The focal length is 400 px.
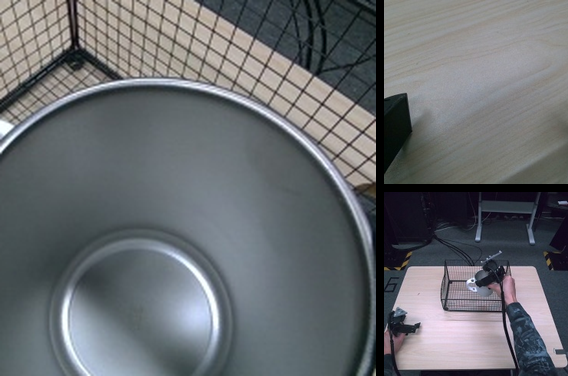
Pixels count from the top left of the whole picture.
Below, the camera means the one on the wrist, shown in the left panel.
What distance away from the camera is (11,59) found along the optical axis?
1.081 feet

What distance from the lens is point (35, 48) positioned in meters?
0.344

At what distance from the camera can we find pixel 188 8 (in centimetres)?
39.5

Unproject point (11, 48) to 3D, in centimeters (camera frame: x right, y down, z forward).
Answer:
(-15.7, -12.6, 33.8)

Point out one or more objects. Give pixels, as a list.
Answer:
- mug [162,254]

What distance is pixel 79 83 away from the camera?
13.24 inches

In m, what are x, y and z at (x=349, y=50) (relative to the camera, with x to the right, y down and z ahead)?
(0.442, -0.386, 1.230)

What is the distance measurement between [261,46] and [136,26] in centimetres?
11.6

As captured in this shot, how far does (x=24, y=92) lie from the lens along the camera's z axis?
32.3 centimetres

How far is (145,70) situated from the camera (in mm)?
352

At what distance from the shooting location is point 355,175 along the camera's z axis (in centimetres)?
35.0

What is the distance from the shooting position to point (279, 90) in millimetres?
366

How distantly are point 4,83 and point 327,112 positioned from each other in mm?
276

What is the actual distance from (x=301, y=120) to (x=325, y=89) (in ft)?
0.136
